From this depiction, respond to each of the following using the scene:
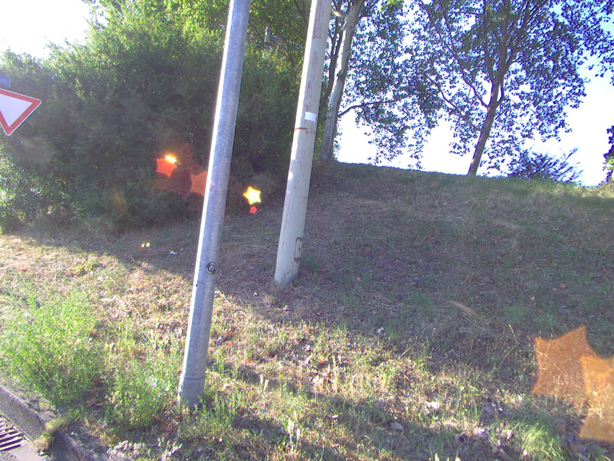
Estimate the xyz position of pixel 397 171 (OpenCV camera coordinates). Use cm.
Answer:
(306, -191, 1281)

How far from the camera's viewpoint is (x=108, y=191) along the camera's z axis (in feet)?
28.7

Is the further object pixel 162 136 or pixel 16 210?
pixel 16 210

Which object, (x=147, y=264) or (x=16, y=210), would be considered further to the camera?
(x=16, y=210)

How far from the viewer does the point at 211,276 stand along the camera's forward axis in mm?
6150

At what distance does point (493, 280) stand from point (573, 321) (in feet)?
4.42

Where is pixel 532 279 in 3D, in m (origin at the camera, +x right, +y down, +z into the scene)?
(3.47, 0.74, 5.80)

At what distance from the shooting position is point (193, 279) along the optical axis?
6.09 m

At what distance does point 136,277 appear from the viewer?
6.30 meters

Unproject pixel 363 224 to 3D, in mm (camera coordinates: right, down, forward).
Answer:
(1281, -137, 8551)

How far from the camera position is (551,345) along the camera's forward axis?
13.0 ft

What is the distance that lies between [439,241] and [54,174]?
893 cm

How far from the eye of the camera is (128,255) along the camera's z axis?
7.42m

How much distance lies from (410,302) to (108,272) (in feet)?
16.9

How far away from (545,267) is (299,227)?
4137mm

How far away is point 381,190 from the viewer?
11.2m

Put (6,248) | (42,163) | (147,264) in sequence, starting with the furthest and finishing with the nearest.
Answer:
1. (42,163)
2. (6,248)
3. (147,264)

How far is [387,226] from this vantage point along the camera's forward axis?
8.28 metres

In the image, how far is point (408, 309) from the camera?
16.1ft

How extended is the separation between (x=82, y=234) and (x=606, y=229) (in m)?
11.5

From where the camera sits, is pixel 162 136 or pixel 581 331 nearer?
pixel 581 331

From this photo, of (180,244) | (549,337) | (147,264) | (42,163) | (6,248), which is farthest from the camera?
(42,163)

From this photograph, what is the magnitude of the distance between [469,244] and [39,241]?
9.64 m
